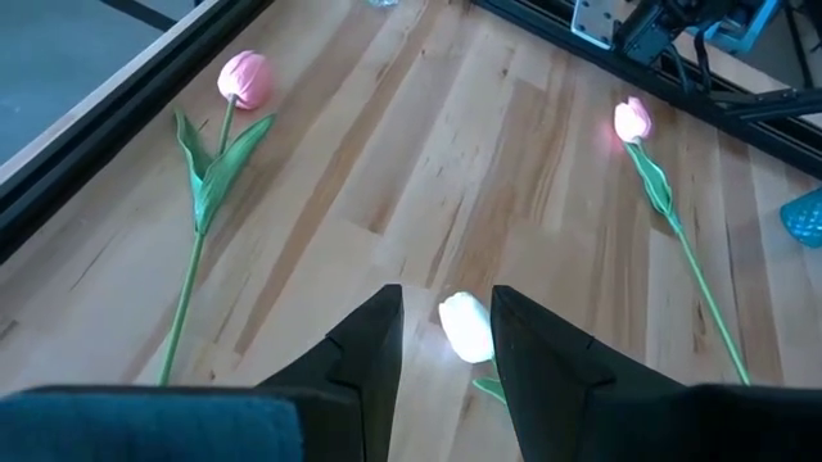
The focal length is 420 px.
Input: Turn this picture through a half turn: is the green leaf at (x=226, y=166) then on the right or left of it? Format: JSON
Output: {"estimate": "right"}
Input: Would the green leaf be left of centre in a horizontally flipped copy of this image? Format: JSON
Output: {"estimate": "no"}
